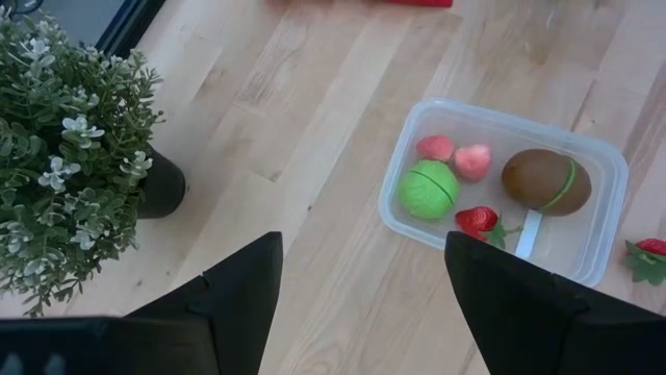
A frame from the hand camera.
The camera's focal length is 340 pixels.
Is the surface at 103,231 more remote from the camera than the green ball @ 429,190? No
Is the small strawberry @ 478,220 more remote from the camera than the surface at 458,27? No
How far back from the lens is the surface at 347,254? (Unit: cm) Looks like 32.6 cm.
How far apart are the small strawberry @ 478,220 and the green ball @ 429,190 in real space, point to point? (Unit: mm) The distance is about 49 mm.
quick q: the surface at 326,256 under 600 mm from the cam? Yes
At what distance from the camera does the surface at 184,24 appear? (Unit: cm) The surface at 184,24 sits about 41.3 cm away.
